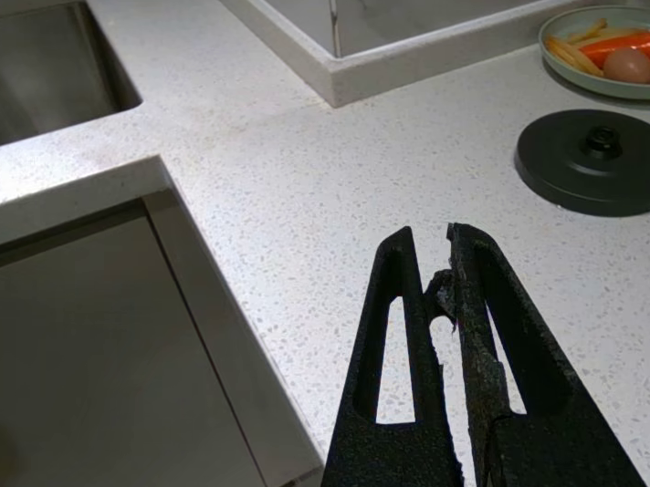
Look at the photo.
**How far would I have to move to get from point (618, 379) to point (15, 24) in a straight line? (in centimetres)**
94.8 cm

**How far would I have to move to get from point (68, 254) to point (513, 142) in a straight line? (in centimetres)**
45.6 cm

**How far would I have to move to get from point (575, 316) to point (313, 212) in a straight line? (in centimetres)**
22.5 cm

**Depth ordering question: point (313, 212) in front of point (575, 316) relative to the camera? Yes or no?**
no

**how far away is point (618, 379) from the camera in this shot
(in centimetres)**
34.6 cm

**For this image, determine the depth of point (15, 24). (in centimetres)**
92.6 cm

